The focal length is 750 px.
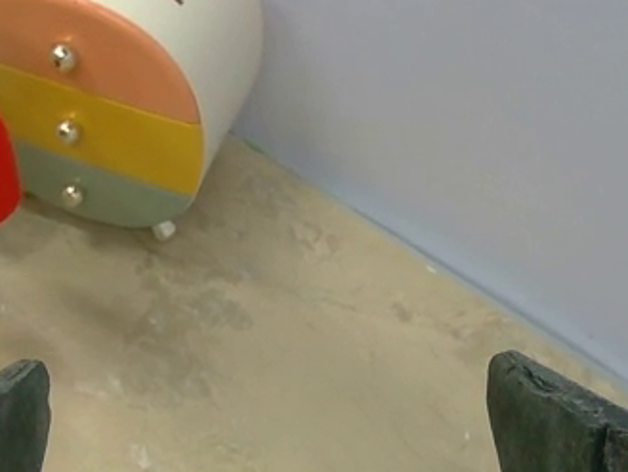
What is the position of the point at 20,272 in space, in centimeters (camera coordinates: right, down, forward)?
(-27.8, 3.4, 69.2)

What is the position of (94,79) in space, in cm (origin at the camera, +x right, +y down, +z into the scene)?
(-17.4, -12.4, 59.2)

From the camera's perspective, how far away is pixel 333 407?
660 millimetres

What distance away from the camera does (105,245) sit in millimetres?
730

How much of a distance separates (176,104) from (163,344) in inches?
8.59

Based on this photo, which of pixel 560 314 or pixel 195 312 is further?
pixel 560 314

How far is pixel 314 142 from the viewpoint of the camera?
0.816 m

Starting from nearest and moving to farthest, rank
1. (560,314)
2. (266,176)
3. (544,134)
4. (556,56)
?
(556,56), (544,134), (560,314), (266,176)

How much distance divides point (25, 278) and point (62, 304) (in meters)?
0.047

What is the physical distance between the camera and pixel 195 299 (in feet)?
2.322

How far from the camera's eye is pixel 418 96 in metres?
0.712

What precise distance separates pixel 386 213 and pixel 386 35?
0.195 m

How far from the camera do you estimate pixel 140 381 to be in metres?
0.643

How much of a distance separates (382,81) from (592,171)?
0.679 feet

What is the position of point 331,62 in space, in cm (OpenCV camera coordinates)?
(1.6, -16.9, 74.7)

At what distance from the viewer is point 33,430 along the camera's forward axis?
0.135 m

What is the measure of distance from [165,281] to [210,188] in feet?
0.438

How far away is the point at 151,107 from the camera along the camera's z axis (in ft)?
1.966

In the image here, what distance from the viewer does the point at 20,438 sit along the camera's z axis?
12.8 centimetres

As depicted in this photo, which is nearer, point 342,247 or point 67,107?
point 67,107

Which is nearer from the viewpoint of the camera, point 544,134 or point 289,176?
point 544,134

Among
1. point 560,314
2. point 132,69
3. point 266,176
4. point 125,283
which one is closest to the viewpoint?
point 132,69

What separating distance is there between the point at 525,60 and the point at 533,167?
0.100 metres
